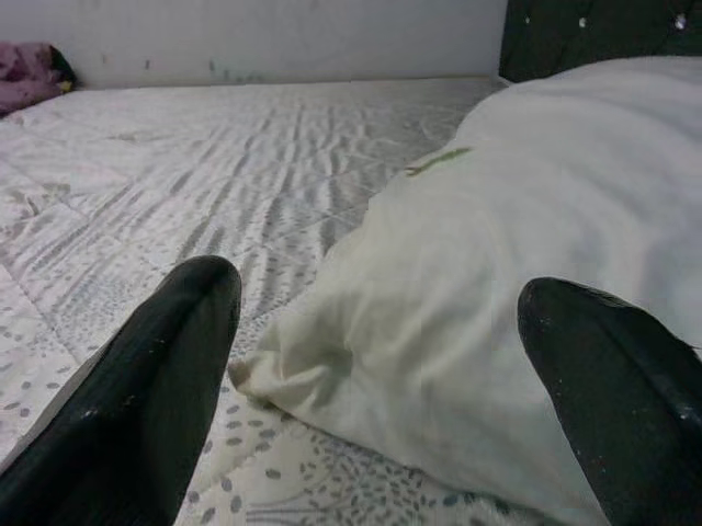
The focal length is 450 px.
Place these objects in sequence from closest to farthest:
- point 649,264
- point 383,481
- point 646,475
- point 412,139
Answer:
point 646,475, point 649,264, point 383,481, point 412,139

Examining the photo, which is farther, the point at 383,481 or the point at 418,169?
the point at 418,169

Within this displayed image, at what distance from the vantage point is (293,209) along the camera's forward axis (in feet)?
1.815

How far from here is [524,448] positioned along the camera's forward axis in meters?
0.185

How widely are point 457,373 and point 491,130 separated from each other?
18.8 centimetres

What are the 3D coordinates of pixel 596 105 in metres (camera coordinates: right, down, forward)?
(0.149, -0.095, 0.270)

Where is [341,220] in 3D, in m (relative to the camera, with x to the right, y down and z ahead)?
(-0.013, -0.048, 0.527)

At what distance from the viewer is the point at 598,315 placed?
3.01 inches

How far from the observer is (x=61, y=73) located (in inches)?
50.52

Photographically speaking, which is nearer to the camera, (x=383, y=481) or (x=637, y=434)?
(x=637, y=434)

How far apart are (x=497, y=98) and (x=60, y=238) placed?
18.93 inches

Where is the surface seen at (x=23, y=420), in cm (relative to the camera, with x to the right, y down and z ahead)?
(-20.6, 10.0, 28.0)

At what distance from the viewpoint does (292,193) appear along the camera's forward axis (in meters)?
0.600

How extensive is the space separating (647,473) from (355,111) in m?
1.009

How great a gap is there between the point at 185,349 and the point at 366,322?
15.6 cm

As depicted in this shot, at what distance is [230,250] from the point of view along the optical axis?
1.524 ft

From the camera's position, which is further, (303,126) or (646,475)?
(303,126)

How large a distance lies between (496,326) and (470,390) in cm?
3.0

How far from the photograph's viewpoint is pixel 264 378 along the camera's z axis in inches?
10.53

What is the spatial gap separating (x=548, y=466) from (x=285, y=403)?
5.89 inches

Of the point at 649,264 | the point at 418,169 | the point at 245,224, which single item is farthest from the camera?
the point at 245,224

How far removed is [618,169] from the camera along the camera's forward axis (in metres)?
0.210

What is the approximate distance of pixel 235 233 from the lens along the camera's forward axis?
1.633 ft
